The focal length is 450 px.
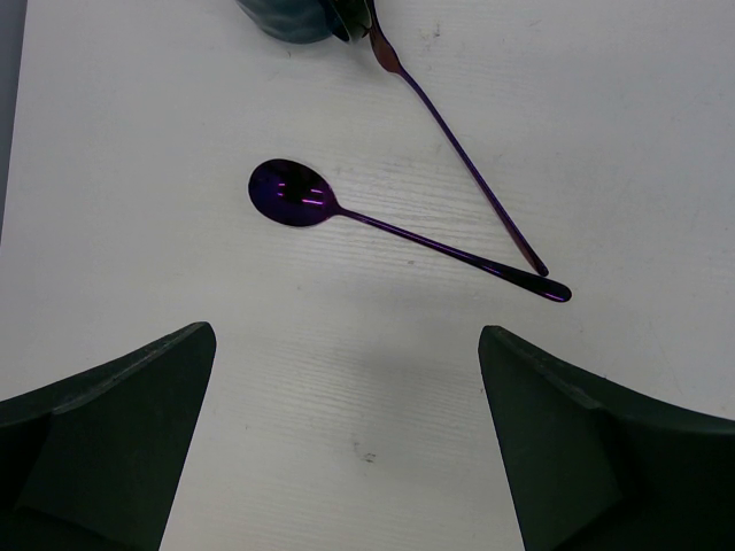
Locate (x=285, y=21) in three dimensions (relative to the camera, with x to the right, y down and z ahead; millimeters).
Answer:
(-44, -150, 255)

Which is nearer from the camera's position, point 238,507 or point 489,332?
point 489,332

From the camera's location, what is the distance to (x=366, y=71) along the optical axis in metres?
0.285

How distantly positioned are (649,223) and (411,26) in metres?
0.190

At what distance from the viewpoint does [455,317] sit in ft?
0.926

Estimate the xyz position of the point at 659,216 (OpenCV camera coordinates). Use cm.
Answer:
(17.8, -4.0, 26.7)

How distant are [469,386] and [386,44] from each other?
0.221 m

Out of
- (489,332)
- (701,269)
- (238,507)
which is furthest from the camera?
(238,507)

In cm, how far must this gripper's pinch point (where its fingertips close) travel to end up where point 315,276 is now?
14.6

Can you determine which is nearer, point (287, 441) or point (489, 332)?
point (489, 332)

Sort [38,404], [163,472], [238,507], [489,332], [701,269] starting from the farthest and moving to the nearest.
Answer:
[238,507], [701,269], [489,332], [163,472], [38,404]

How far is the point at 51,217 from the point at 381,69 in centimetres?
25.0

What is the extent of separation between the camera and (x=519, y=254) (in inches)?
10.88

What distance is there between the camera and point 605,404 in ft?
0.260

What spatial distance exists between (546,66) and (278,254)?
0.204 meters

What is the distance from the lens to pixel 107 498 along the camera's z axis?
0.291 feet

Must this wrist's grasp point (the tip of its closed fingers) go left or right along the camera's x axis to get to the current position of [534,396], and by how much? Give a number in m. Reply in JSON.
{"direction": "right", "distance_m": 0.045}

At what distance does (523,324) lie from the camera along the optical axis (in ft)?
0.910

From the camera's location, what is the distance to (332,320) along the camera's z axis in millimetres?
291

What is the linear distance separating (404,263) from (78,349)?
0.236m

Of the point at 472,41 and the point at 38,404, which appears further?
the point at 472,41

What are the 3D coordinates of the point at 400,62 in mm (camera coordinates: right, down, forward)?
(24, -139, 282)

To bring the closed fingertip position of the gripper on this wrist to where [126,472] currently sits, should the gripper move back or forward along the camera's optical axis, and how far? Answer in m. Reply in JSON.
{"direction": "back", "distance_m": 0.054}

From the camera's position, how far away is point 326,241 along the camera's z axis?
290 millimetres

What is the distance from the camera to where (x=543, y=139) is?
273 mm

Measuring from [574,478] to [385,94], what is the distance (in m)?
0.255

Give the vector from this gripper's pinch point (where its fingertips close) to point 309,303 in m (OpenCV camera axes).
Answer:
(-0.029, -0.003, 0.143)
